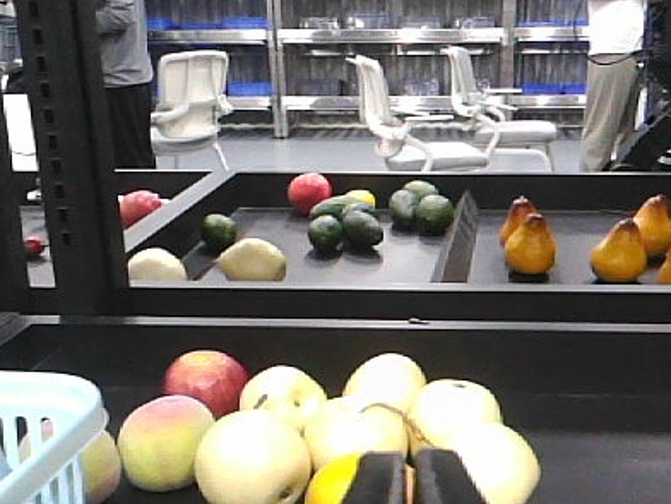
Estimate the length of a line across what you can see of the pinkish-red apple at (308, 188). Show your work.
Actual size: about 8.0 cm
Opposite edges: (290, 203), (324, 177)
Size in the image = sqrt((324 - 290)^2 + (203 - 177)^2) = 43 px
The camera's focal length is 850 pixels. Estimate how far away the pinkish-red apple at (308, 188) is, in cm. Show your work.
Distance = focal length * actual size / size in the image = 850 * 8.0 / 43 = 158.1 cm
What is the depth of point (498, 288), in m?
0.949
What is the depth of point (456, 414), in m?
0.683
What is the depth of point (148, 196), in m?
1.459
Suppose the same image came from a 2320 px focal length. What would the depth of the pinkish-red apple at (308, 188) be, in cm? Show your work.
Distance = focal length * actual size / size in the image = 2320 * 8.0 / 43 = 431.6 cm
